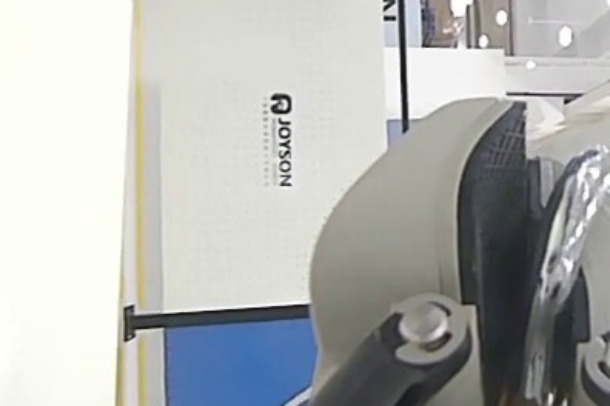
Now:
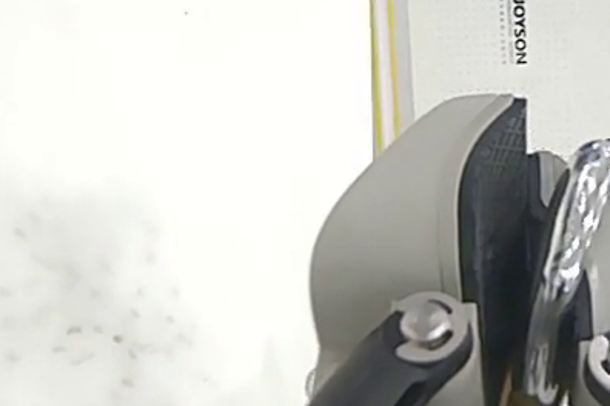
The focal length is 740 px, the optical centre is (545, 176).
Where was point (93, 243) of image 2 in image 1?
out of view
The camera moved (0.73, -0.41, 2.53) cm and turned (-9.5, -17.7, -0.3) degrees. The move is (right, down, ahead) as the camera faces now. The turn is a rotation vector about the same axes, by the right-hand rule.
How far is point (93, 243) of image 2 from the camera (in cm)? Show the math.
In image 1: out of view, so can't triangulate
Depth ≈ 29.9 cm
